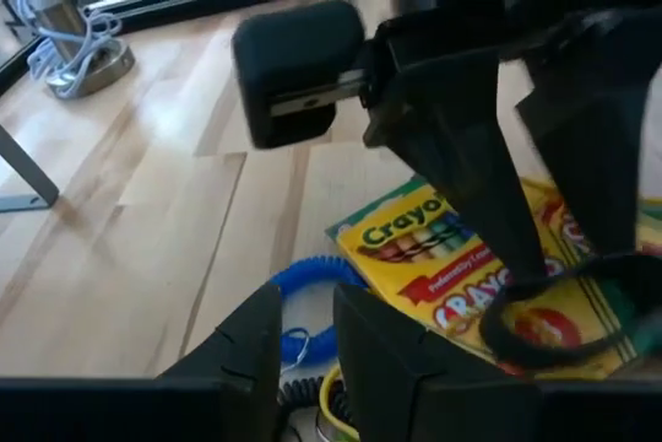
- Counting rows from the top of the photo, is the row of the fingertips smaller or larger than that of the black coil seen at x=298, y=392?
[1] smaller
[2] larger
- 1
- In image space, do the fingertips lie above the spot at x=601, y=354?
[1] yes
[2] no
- 1
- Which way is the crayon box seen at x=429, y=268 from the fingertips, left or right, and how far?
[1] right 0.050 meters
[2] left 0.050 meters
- 1
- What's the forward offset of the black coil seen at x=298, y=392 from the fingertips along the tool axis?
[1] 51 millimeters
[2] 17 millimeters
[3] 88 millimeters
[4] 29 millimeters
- 2
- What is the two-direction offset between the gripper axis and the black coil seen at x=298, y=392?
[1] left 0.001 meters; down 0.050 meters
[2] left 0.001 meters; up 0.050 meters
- 1
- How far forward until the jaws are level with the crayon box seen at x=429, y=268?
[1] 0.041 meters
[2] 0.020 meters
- 1
